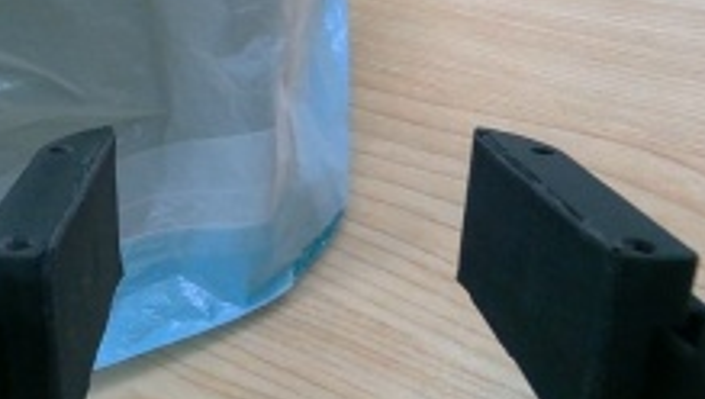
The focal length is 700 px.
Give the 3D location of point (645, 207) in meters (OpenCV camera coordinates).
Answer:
(0.071, 0.001, 0.190)

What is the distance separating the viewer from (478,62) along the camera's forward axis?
0.800ft

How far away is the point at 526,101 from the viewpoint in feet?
0.74

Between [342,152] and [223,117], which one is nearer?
[223,117]

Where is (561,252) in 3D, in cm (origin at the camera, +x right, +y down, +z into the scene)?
(2.3, 0.6, 8.4)

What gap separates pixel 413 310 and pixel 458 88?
0.09 m

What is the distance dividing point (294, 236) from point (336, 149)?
1.23 inches

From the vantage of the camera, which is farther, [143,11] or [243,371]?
[243,371]

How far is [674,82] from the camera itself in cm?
22.2

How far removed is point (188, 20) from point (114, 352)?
8.2 centimetres

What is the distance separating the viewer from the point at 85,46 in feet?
0.47

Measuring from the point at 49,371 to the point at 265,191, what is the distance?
0.10 metres

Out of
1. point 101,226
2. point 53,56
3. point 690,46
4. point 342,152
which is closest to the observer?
point 101,226

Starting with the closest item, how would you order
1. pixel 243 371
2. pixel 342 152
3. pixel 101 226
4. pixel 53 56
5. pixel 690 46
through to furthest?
pixel 101 226, pixel 53 56, pixel 243 371, pixel 342 152, pixel 690 46

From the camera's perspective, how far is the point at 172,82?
15.4cm

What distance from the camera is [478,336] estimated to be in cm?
16.8

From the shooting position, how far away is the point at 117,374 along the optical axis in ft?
0.56

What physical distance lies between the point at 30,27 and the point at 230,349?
0.292 ft

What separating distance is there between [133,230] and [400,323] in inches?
2.73

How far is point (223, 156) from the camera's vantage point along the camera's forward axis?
16.2cm

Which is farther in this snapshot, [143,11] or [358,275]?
[358,275]

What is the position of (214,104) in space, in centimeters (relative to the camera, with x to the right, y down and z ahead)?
(-3.2, -2.2, 15.6)

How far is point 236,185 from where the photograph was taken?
164 mm
